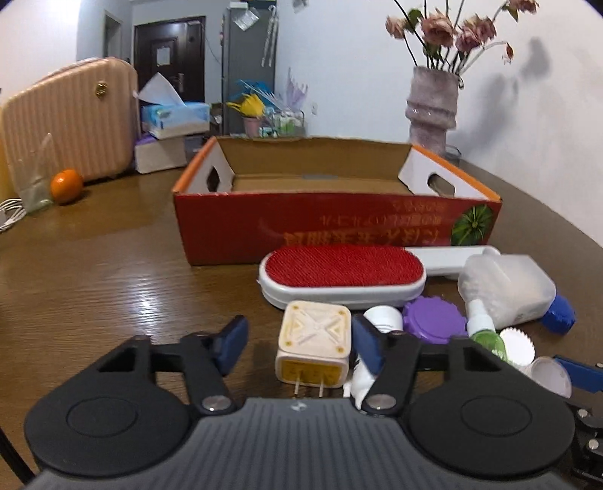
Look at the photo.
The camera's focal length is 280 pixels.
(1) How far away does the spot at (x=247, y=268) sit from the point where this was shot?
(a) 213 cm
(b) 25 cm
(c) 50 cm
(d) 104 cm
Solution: (b)
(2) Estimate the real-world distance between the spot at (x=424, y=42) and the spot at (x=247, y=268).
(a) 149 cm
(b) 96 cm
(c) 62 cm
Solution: (c)
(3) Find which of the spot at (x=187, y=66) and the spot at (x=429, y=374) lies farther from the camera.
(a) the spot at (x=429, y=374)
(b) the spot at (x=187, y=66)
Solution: (b)
